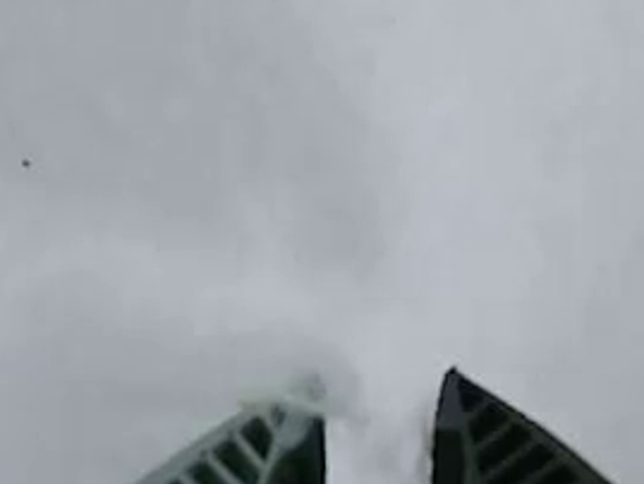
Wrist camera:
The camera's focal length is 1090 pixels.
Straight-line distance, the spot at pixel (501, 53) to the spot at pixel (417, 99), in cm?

1.3 cm

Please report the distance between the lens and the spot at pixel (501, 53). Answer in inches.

5.9 in

